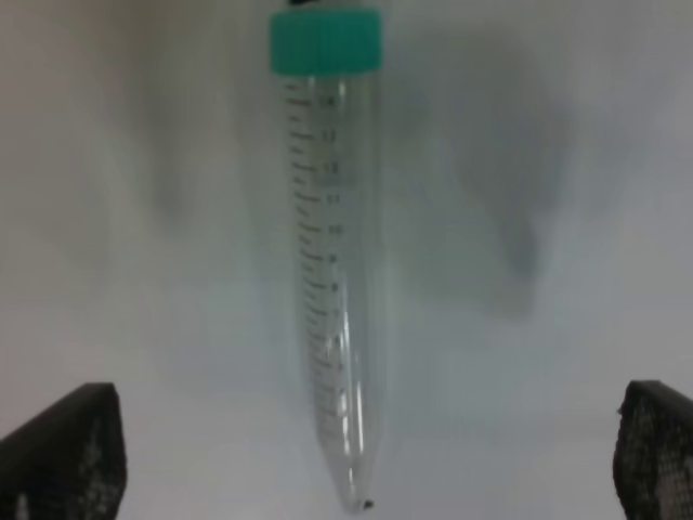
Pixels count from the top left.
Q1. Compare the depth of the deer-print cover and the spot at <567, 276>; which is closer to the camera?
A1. not in view

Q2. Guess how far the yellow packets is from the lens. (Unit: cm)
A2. not found

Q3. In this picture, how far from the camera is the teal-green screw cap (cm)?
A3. about 13.3 centimeters

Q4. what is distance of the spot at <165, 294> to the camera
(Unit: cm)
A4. about 16.3 centimeters

